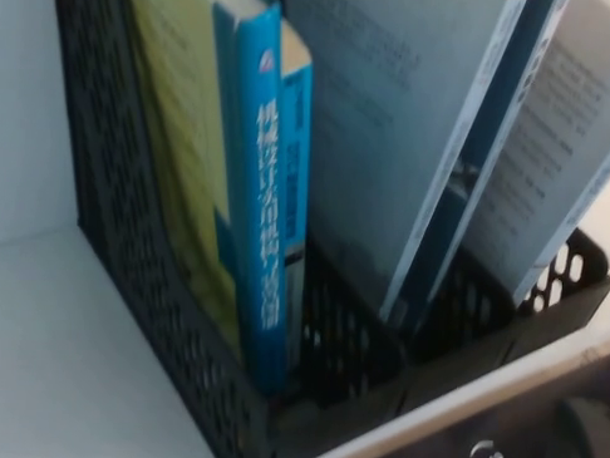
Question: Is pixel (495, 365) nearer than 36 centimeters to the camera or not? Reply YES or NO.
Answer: NO

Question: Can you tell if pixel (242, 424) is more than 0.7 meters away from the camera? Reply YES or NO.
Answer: NO

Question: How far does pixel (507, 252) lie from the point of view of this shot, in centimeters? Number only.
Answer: 44.6

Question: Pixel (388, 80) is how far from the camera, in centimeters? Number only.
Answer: 37.6

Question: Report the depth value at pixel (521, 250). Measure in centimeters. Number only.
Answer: 43.7

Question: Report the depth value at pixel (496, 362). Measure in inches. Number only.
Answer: 18.3

